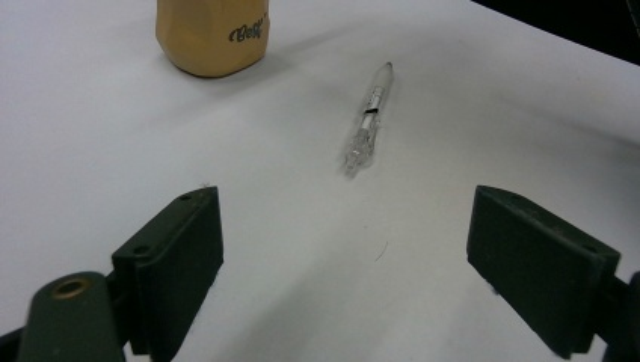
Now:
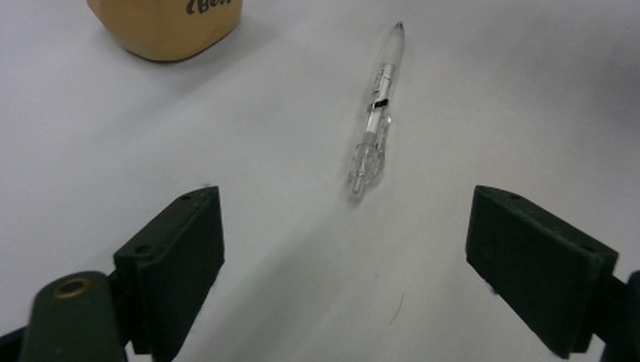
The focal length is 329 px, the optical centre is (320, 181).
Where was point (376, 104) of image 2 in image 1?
[368, 111]
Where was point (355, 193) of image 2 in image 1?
[350, 169]
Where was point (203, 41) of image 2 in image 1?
[236, 63]
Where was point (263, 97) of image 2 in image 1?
[280, 104]
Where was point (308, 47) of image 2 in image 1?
[316, 75]
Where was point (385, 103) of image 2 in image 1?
[376, 111]
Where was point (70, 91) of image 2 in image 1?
[134, 92]
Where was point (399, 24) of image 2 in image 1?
[388, 63]
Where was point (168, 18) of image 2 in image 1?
[214, 42]
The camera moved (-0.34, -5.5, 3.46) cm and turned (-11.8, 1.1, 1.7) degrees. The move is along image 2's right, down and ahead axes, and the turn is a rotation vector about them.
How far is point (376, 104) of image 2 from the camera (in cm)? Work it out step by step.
Same point in image 1: (368, 111)
Lens distortion: small
Without the rotation = (368, 111) rotated by (11.8, -1.1, -1.7) degrees = (361, 35)
Disparity in y = 35 - 104 = -69 px
Pixels from centre = 35 - 181 = -146 px
Depth = (focal length * move down - pixels from centre * move ahead) / disparity = (329 * (-5.5) - (-146) * 3.46) / (-69) = (-1809.5 - (-505.16)) / (-69) = -1304.34 / (-69) = 18.9 cm
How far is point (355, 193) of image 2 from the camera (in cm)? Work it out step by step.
Same point in image 1: (350, 169)
Lens distortion: small
Without the rotation = (350, 169) rotated by (11.8, -1.1, -1.7) degrees = (343, 99)
Disparity in y = 99 - 193 = -94 px
Pixels from centre = 99 - 181 = -82 px
Depth = (focal length * move down - pixels from centre * move ahead) / disparity = (329 * (-5.5) - (-82) * 3.46) / (-94) = (-1809.5 - (-283.72)) / (-94) = -1525.78 / (-94) = 16.2 cm
